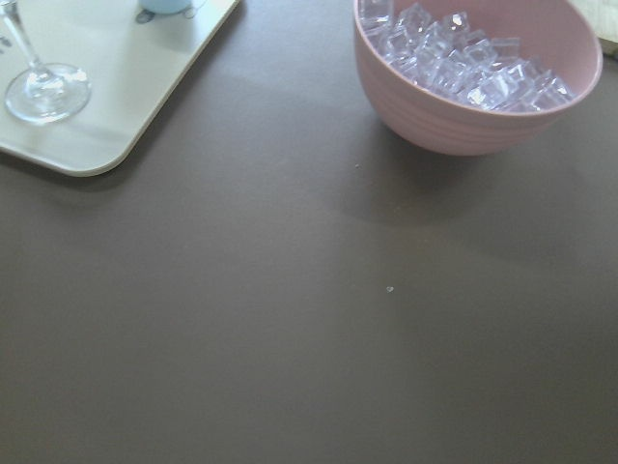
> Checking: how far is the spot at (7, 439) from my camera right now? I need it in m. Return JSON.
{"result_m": 0.274}
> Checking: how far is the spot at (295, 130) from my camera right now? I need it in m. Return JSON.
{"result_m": 0.406}
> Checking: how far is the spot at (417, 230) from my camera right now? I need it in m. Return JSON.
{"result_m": 0.367}
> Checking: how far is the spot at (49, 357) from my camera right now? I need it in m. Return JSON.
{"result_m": 0.298}
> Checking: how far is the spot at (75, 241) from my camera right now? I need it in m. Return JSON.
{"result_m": 0.338}
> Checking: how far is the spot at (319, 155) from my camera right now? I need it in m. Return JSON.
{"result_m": 0.395}
